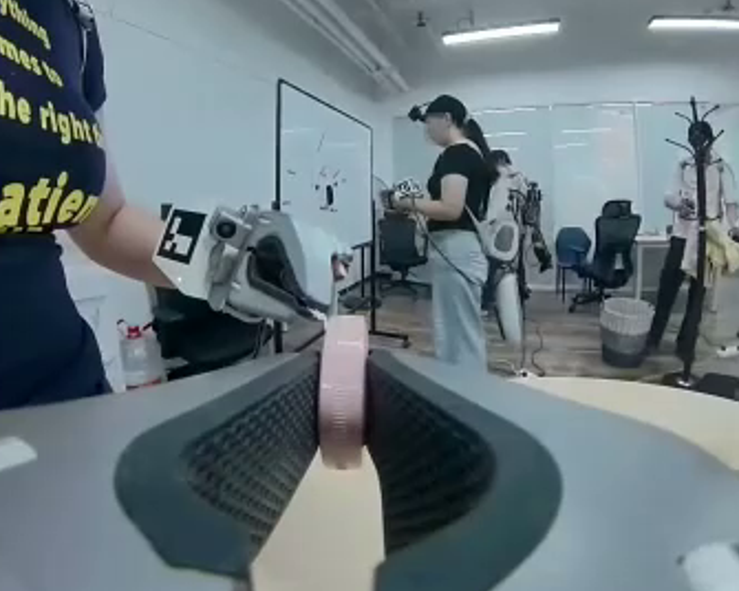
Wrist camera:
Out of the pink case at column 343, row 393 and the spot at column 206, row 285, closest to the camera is the pink case at column 343, row 393.
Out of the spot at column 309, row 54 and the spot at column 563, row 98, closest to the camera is the spot at column 309, row 54.
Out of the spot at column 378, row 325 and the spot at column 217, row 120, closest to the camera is the spot at column 217, row 120.
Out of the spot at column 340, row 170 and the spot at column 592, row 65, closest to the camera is the spot at column 340, row 170.
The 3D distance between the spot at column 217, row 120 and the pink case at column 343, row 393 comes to 2.47 m.
